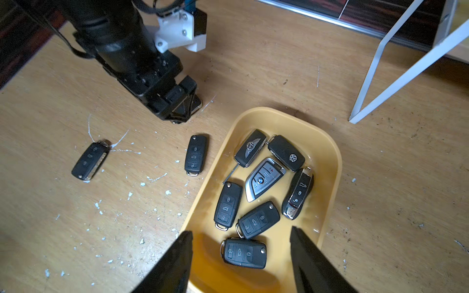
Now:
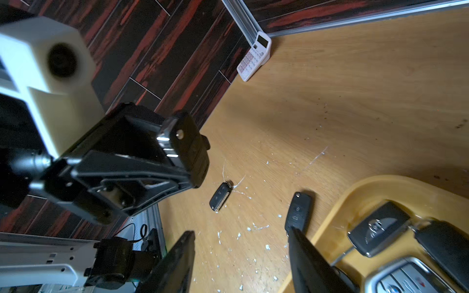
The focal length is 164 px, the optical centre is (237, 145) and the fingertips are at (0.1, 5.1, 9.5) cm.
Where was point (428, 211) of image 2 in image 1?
[273, 131]
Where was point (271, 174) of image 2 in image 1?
[162, 124]
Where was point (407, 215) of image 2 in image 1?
[264, 135]
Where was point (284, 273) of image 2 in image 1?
[187, 206]
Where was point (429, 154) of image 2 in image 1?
[273, 100]
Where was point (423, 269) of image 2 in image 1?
[272, 162]
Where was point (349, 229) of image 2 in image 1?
[234, 153]
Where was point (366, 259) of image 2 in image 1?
[245, 169]
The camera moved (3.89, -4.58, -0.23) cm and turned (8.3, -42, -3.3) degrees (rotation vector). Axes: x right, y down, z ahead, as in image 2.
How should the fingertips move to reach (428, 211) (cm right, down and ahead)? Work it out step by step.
In image 1: (273, 131)
Lens distortion: small, but non-square pixels can throw off triangulation
Depth ≈ 18.1 cm
Right of the camera ≈ 21.1 cm
Down from the camera ≈ 6.9 cm
Offset = (right, down, depth) − fingertips = (21.1, 6.9, 18.1) − (0.1, 5.1, 9.5) = (21.0, 1.8, 8.6) cm
If I closed now, would that point be between the fingertips? no
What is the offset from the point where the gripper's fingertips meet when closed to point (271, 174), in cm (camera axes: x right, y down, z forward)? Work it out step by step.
In image 1: (162, 124)
Lens distortion: small, but non-square pixels can throw off triangulation
Depth ≈ 34.4 cm
Right of the camera ≈ 7.1 cm
Down from the camera ≈ 5.7 cm
Offset = (right, down, depth) − fingertips = (7.1, 5.7, 34.4) − (0.1, 5.1, 9.5) = (7.0, 0.6, 24.9) cm
If I closed now, would that point be between the fingertips? no
